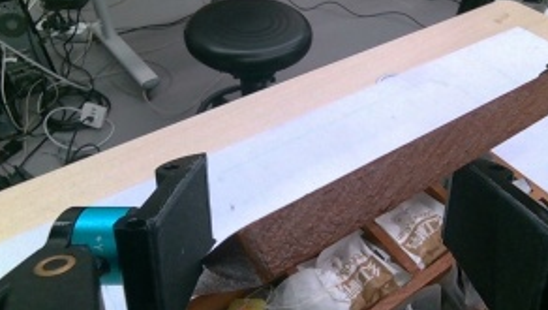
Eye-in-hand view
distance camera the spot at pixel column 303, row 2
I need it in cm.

207.6 cm

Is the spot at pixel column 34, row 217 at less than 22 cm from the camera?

no

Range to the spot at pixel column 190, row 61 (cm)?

171.3 cm

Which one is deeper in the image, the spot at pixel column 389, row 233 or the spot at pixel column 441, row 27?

the spot at pixel column 441, row 27

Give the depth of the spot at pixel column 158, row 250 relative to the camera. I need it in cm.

7.7 cm

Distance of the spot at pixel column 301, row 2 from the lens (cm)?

207.5 cm

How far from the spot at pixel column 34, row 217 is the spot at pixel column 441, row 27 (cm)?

56.6 cm

